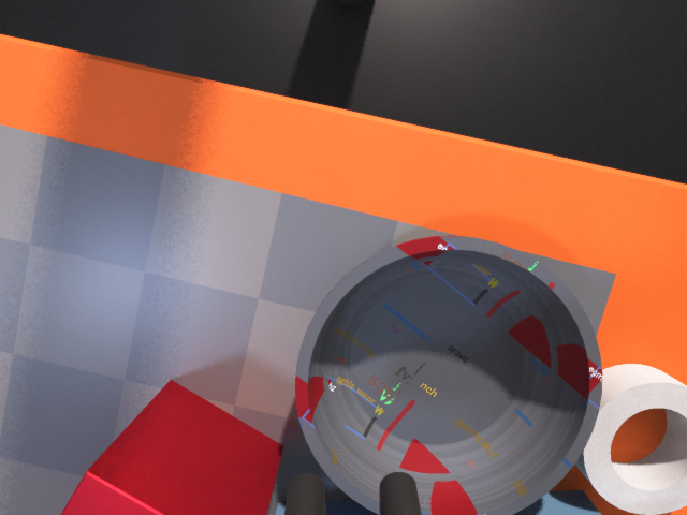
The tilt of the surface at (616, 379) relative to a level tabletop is 90°.
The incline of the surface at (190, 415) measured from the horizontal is 90°.
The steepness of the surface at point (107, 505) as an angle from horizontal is 0°.
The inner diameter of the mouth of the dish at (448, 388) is 95 millimeters.
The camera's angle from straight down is 8°.
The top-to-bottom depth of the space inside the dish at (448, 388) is 25 millimeters.
